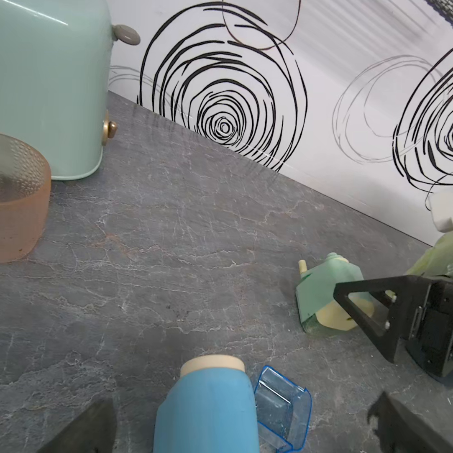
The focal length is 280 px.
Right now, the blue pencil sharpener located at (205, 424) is 9 centimetres from the gripper tips.
